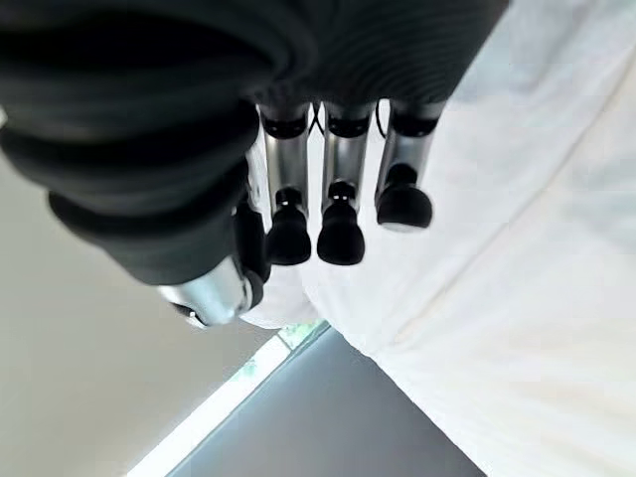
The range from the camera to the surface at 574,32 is one hundred forty-seven millimetres.
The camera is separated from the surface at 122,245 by sixty-six millimetres.
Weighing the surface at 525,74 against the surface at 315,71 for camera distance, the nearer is the surface at 315,71.
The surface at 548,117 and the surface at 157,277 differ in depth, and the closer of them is the surface at 157,277.
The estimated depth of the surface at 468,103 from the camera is two hundred two millimetres.
